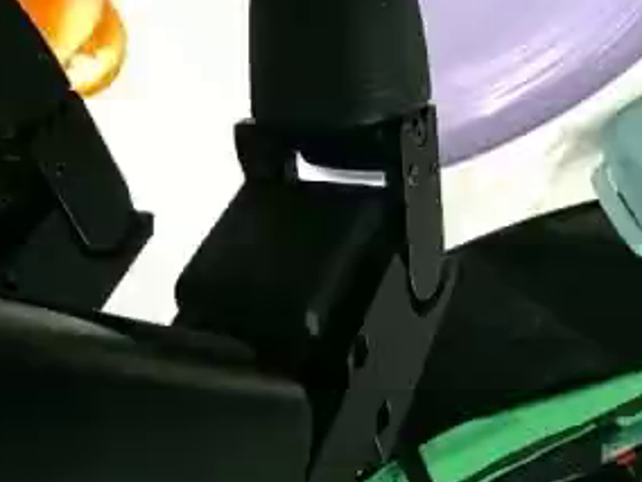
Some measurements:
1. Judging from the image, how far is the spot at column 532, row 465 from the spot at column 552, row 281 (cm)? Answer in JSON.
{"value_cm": 48.6}
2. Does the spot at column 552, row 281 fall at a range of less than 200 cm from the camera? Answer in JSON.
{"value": true}
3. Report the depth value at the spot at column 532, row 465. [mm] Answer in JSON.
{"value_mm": 1425}
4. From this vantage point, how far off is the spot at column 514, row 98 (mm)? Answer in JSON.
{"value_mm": 420}
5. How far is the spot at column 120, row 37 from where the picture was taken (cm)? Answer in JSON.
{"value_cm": 24.8}
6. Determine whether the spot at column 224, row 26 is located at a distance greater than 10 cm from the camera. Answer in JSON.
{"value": true}
